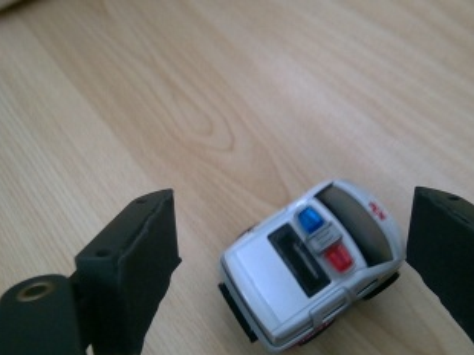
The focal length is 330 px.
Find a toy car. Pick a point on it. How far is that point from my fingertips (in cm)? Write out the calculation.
Where the fingertips would meet: pixel (289, 209), depth ≈ 11.2 cm
Toy car: pixel (317, 259), depth ≈ 10.7 cm
Forward = object depth − fingertip depth = 10.7 − 11.2 = -0.5 cm
Right of the fingertips ≈ 0.8 cm
Down from the fingertips ≈ 1.6 cm
Distance = √(forward² + right² + down²) = √((-0.5)² + 0.8² + 1.6²) = 1.9 cm
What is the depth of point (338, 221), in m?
0.111
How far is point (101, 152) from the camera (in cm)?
15.8
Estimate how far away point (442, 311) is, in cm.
12.1
